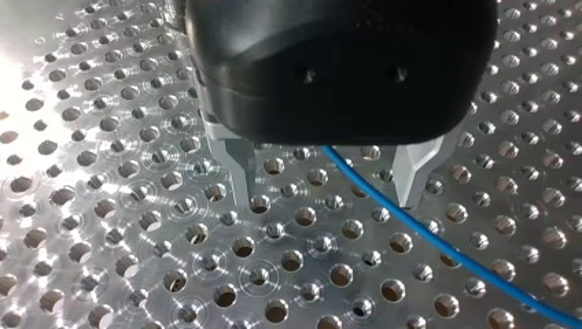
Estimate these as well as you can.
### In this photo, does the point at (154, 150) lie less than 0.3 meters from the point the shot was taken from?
Yes.

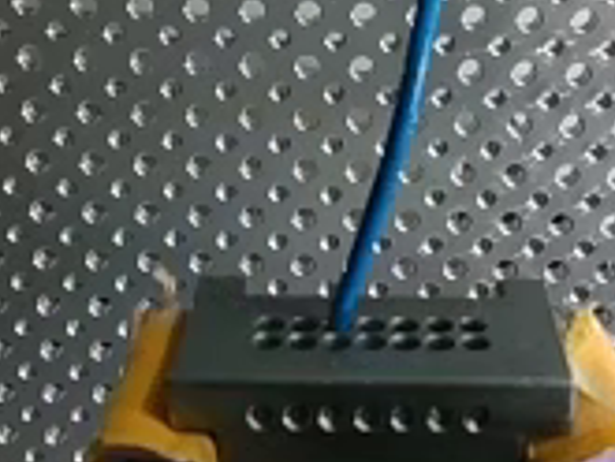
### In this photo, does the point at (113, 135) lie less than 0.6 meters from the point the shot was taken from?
Yes.

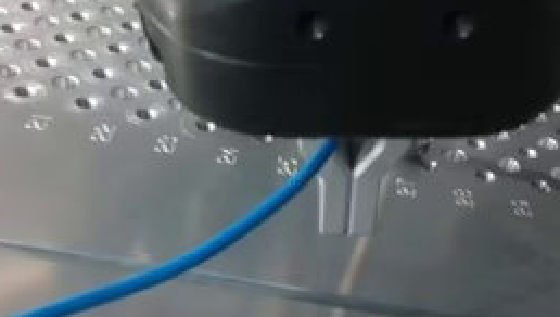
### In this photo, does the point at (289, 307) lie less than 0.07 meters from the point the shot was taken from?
No.

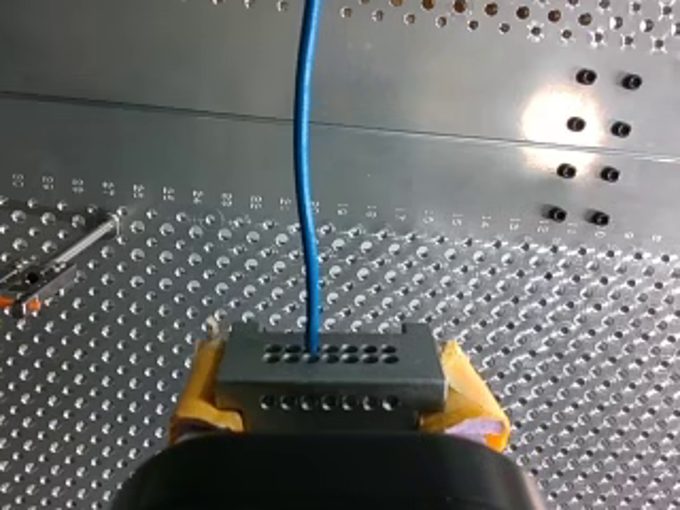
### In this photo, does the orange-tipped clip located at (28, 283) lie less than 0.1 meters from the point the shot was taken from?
No.

